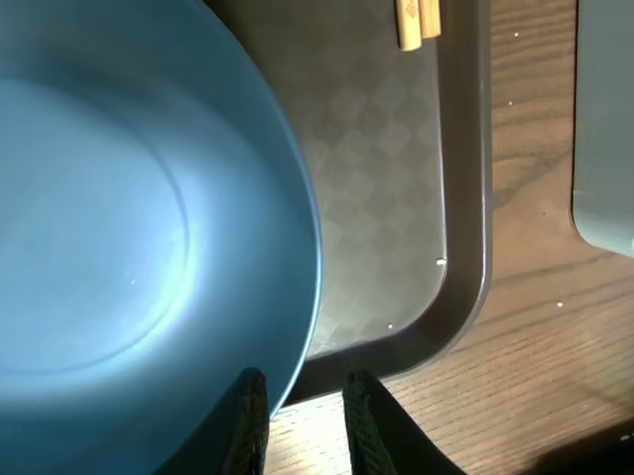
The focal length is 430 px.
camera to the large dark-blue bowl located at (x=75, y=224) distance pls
15.0 centimeters.
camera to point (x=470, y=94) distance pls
17.6 centimeters.
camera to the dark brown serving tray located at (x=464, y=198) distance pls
19.1 centimeters.
